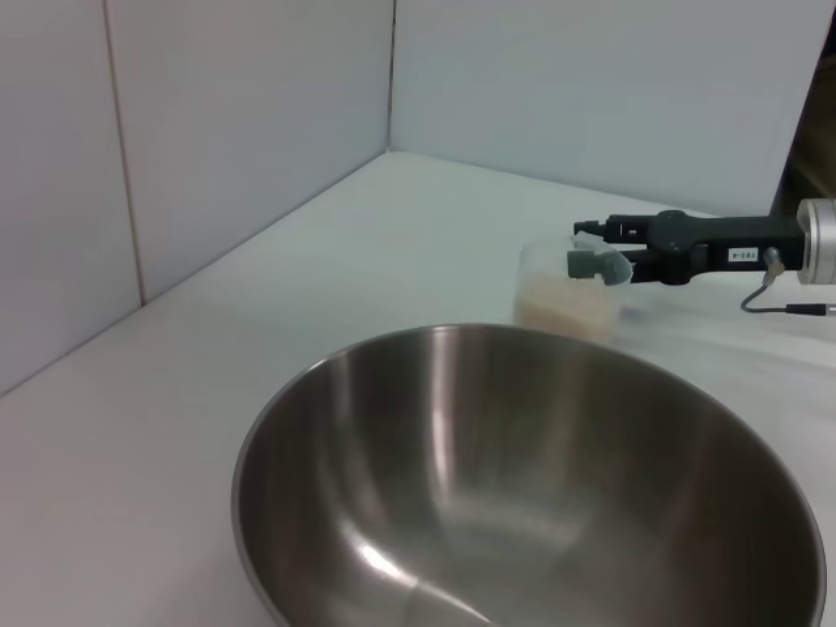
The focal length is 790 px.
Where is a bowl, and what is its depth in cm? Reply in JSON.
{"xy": [465, 476], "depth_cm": 41.5}
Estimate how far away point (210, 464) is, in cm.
43.6
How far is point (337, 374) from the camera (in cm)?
38.0
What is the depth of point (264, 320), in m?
0.56
